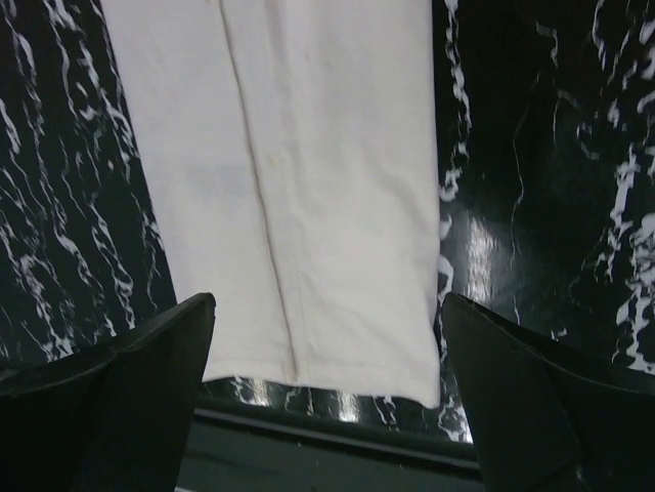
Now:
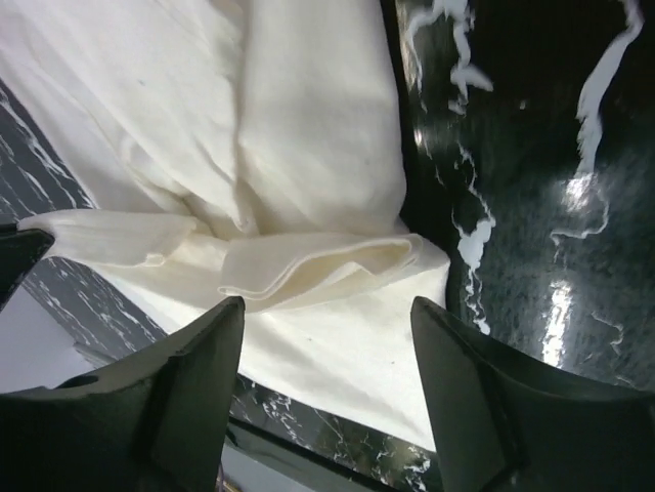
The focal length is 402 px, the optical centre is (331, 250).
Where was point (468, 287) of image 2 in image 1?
[448, 32]
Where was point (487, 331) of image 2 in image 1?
[462, 80]
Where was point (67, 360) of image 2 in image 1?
out of view
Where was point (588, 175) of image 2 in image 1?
out of view
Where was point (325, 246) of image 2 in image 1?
out of view
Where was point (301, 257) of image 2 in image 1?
out of view
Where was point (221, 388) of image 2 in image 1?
on the gripper
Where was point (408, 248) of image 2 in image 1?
out of view
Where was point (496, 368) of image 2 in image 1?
on the gripper
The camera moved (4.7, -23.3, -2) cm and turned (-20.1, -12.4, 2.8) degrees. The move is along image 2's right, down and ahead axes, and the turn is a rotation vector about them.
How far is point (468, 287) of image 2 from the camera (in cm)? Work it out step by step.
Same point in image 1: (448, 32)
Lens distortion: small
With the camera's turn undone = (448, 32) rotated by (20.1, 12.4, -2.8) degrees = (595, -264)
Disparity in y = -264 - 287 = -551 px
Pixels from centre = -264 - 250 = -514 px
Depth = (focal length · move down - pixels from centre · move ahead) / disparity = (402 · (-23.3) - (-514) · (-2)) / (-551) = (-9366.6 - 1028) / (-551) = -10394.6 / (-551) = 18.9 cm
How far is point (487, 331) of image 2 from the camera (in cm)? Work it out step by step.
Same point in image 1: (462, 80)
Lens distortion: small
With the camera's turn undone = (462, 80) rotated by (20.1, 12.4, -2.8) degrees = (608, -177)
Disparity in y = -177 - 331 = -508 px
Pixels from centre = -177 - 250 = -427 px
Depth = (focal length · move down - pixels from centre · move ahead) / disparity = (402 · (-23.3) - (-427) · (-2)) / (-508) = (-9366.6 - 854) / (-508) = -10220.6 / (-508) = 20.1 cm
